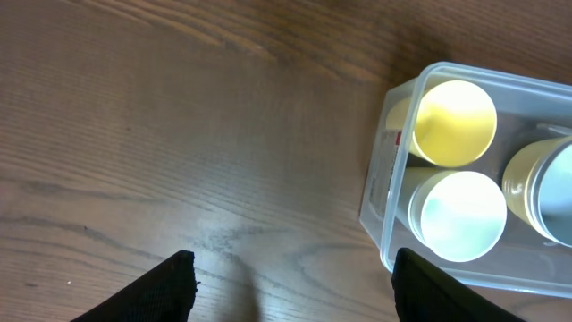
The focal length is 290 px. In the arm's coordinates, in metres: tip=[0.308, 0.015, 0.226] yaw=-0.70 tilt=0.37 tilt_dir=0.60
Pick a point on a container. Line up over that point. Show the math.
Container: at (525, 265)
Where the gripper would land: (265, 169)
Gap right in the image: about 0.338 m
Gap up in the image: about -0.128 m
Image right, in the arm's axes = (cos(yaw), sin(yaw)) = (cos(-0.70), sin(-0.70)) = (0.765, -0.644)
Image up, in the arm's axes = (-sin(yaw), cos(yaw)) = (0.644, 0.765)
Move = gap right * image right + gap up * image up = 0.338 * (0.765, -0.644) + (-0.128) * (0.644, 0.765) = (0.176, -0.316) m
Goal = tip + move = (0.308, 0.015) + (0.176, -0.316) = (0.484, -0.301) m
Distance to move = sqrt(0.176^2 + (-0.316)^2) = 0.362 m
Lined up already (within 0.02 m)? 0.362 >= 0.02, so no
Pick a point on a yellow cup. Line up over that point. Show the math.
Yellow cup: at (456, 124)
Where the gripper would land: (265, 169)
Gap right in the image: about 0.190 m
Gap up in the image: about 0.052 m
Image right, in the arm's axes = (cos(yaw), sin(yaw)) = (cos(-0.70), sin(-0.70)) = (0.765, -0.644)
Image up, in the arm's axes = (-sin(yaw), cos(yaw)) = (0.644, 0.765)
Move = gap right * image right + gap up * image up = 0.190 * (0.765, -0.644) + 0.052 * (0.644, 0.765) = (0.179, -0.083) m
Goal = tip + move = (0.308, 0.015) + (0.179, -0.083) = (0.487, -0.068) m
Distance to move = sqrt(0.179^2 + (-0.083)^2) = 0.197 m
Lined up already (within 0.02 m)? 0.197 >= 0.02, so no
